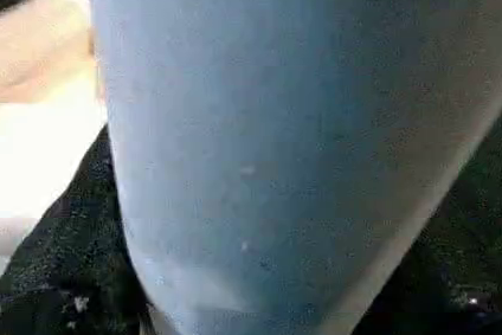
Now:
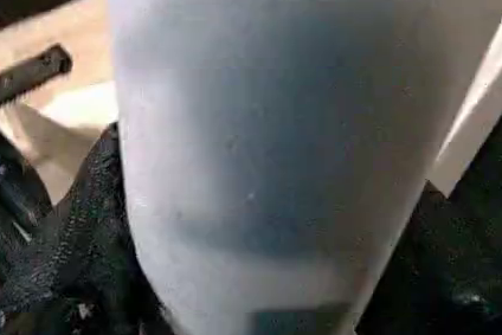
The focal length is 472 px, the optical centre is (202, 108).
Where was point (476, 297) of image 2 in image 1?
on the gripper
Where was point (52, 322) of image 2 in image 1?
on the gripper
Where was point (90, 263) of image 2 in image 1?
on the gripper
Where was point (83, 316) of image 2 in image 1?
on the gripper
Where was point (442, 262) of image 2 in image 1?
on the gripper
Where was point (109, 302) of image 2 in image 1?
on the gripper
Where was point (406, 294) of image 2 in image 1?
on the gripper
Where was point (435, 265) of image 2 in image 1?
on the gripper
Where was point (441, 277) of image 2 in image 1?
on the gripper
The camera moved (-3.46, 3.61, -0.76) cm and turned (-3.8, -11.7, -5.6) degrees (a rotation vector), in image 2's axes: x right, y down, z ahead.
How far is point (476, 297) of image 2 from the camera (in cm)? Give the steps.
In image 1: it moves with the camera, so can't triangulate
Estimated depth ~ 6.1 cm
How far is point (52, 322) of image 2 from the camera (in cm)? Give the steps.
In image 1: it moves with the camera, so can't triangulate
Estimated depth ~ 5.8 cm
